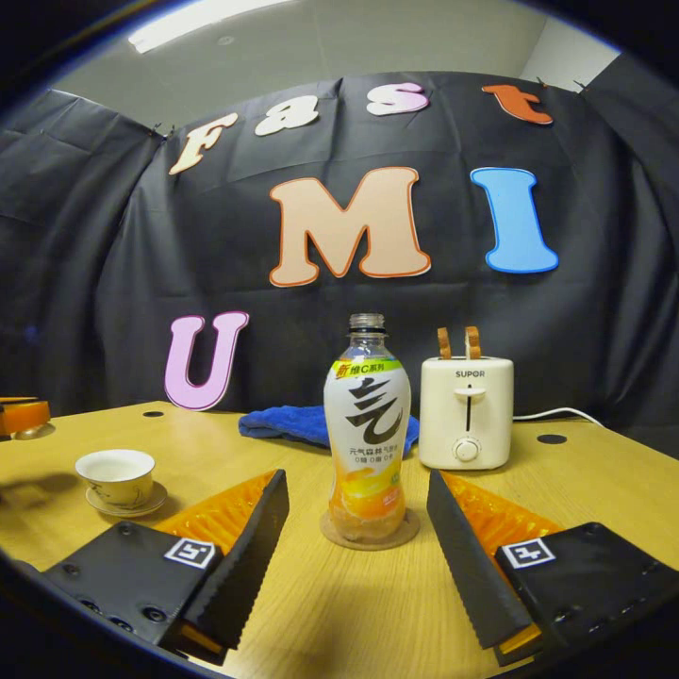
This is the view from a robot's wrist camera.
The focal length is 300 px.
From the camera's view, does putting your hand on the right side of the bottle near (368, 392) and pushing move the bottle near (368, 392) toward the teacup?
Yes.

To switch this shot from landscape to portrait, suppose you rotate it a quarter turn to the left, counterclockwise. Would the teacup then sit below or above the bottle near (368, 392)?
Below.

